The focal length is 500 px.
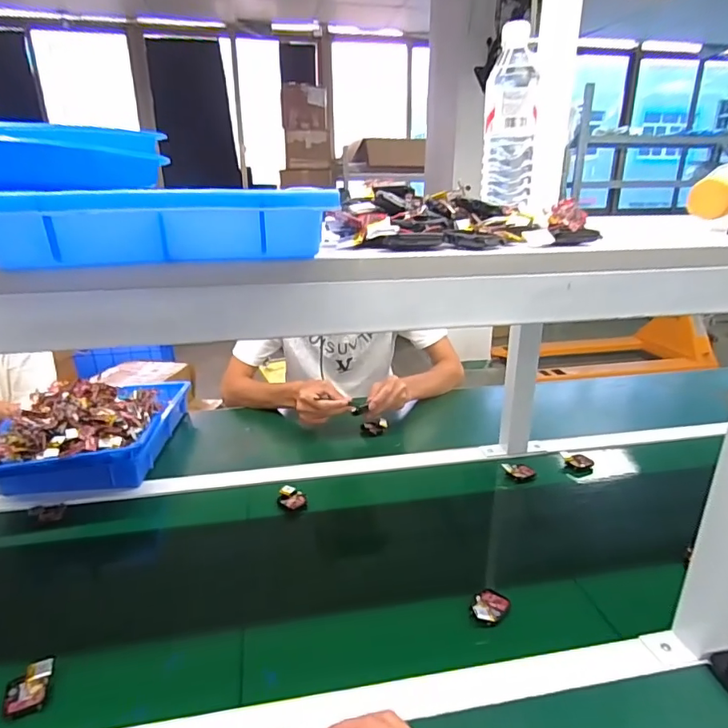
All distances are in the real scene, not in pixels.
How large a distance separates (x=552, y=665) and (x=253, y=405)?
2.493 ft

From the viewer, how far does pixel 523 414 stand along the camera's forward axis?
2.868 feet

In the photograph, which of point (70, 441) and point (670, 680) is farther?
point (70, 441)

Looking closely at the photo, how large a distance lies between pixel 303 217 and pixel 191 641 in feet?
1.540

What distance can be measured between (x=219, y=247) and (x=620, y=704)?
529mm

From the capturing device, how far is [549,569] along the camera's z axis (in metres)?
0.997

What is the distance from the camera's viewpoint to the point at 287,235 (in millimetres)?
329

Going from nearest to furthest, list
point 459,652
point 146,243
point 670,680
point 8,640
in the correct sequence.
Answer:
point 146,243
point 670,680
point 459,652
point 8,640

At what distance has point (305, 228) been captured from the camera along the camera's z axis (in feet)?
1.083

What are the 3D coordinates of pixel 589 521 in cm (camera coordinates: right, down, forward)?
(43.6, 30.6, 96.2)

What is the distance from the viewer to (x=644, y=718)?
1.453 ft

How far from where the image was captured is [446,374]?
1167 millimetres

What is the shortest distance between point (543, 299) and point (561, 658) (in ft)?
1.271

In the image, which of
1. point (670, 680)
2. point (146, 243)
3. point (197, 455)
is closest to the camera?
point (146, 243)

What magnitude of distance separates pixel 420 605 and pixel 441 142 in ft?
8.124

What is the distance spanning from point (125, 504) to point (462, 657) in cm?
57.9

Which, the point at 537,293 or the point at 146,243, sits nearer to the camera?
the point at 146,243

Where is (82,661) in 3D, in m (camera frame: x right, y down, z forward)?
(-0.285, 0.302, 0.499)

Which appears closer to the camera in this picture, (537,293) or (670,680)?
(537,293)

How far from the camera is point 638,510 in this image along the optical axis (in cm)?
93.0

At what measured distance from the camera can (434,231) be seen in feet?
1.243

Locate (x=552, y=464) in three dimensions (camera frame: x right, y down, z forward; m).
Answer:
(0.339, 0.181, 0.900)

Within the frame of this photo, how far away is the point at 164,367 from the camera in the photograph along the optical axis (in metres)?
2.536
